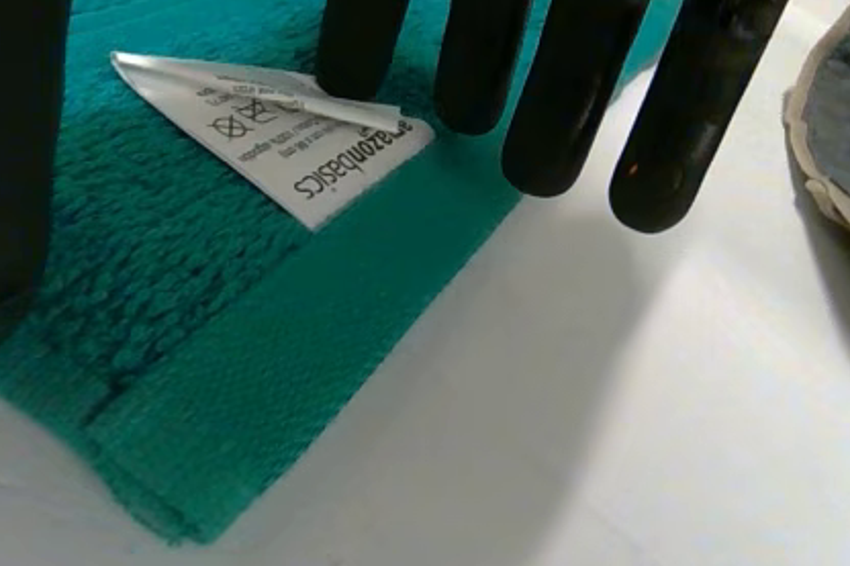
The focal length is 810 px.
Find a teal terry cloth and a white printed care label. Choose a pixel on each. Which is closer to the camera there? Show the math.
Teal terry cloth: at (199, 336), depth ≈ 10.7 cm
White printed care label: at (313, 148), depth ≈ 14.3 cm
Compare the depths: 10.7 < 14.3
Answer: teal terry cloth
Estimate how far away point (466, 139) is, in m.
0.162
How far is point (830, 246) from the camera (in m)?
0.201
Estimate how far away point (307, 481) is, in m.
0.100
